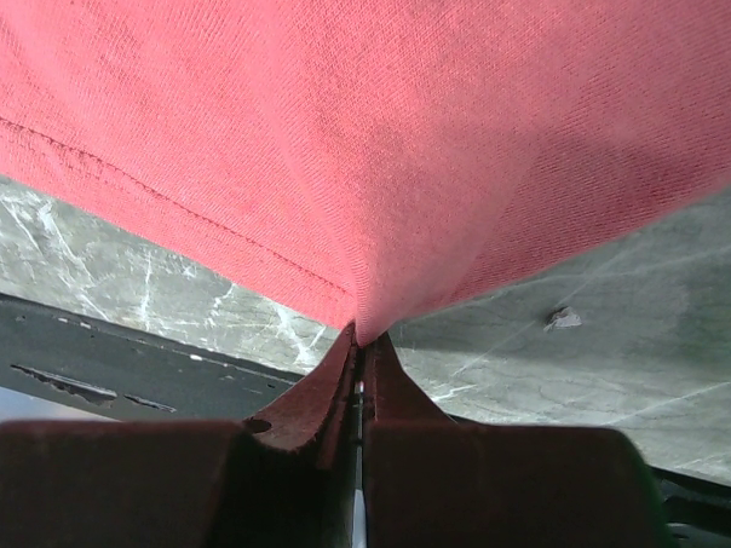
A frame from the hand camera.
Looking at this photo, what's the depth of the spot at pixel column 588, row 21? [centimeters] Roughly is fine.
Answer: 7
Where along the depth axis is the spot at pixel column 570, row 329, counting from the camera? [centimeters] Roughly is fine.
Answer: 12
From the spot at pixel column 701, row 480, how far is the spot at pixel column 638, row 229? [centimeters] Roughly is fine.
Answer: 13
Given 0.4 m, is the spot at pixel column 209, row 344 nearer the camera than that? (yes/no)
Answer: Yes
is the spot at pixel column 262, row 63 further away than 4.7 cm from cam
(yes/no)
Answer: Yes
